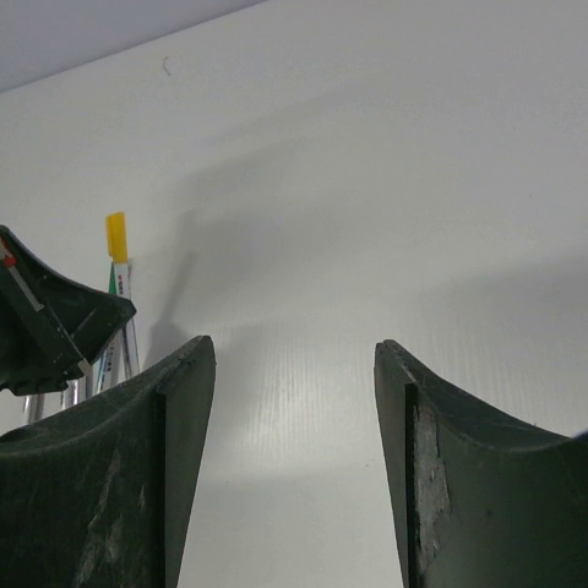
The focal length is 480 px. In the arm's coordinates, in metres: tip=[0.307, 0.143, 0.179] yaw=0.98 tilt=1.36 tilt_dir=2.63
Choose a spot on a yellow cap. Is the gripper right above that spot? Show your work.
Yellow cap: pixel (114, 250)
Going straight down, the gripper lands at: (406, 436)
Offset right in the picture: about -0.238 m
Offset up in the picture: about 0.168 m
Picture right, in the arm's axes = (cos(yaw), sin(yaw)) = (cos(0.98), sin(0.98)) = (0.557, 0.830)
Picture up, in the arm's axes = (-sin(yaw), cos(yaw)) = (-0.830, 0.557)
Move = offset right * picture right + offset up * picture up = -0.238 * (0.557, 0.830) + 0.168 * (-0.830, 0.557) = (-0.272, -0.104) m
Goal = tip + move = (0.307, 0.143) + (-0.272, -0.104) = (0.035, 0.039) m
Length of the move = sqrt((-0.272)^2 + (-0.104)^2) = 0.291 m
Lined up (within 0.02 m)? 0.291 >= 0.02, so no
